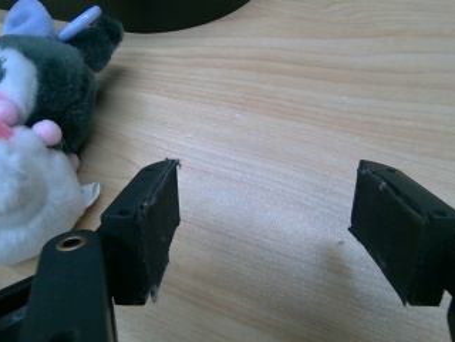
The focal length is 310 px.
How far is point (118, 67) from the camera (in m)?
0.19
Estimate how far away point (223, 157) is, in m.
0.15
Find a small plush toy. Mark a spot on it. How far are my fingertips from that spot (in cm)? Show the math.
Where the fingertips would meet: at (265, 188), depth ≈ 11.2 cm
Small plush toy: at (16, 200), depth ≈ 9.3 cm
Ahead = object depth - fingertip depth = 9.3 - 11.2 = -1.9 cm
Right of the fingertips ≈ -7.7 cm
Down from the fingertips ≈ 0.2 cm
Total distance = sqrt(ahead^2 + right^2 + down^2) = sqrt((-1.9)^2 + (-7.7)^2 + 0.2^2) = 7.9 cm
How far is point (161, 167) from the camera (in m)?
0.09
